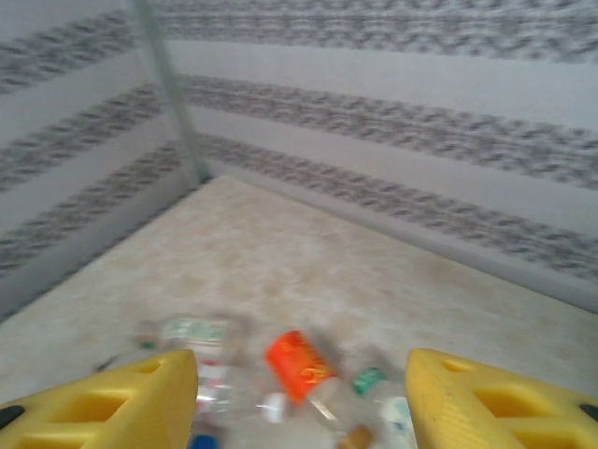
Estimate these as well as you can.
1. Is the white cap at 275,406 small enough across to fit a 5.9 cm opening?
A: No B: Yes
B
